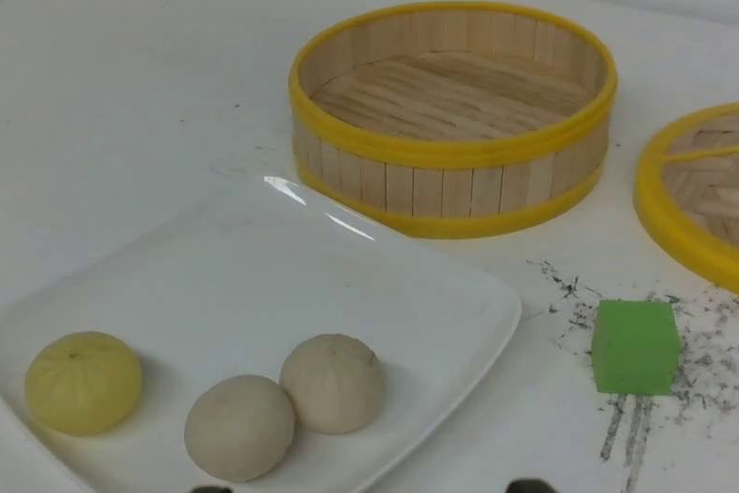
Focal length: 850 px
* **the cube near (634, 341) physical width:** 4.3cm
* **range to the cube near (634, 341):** 42.0cm
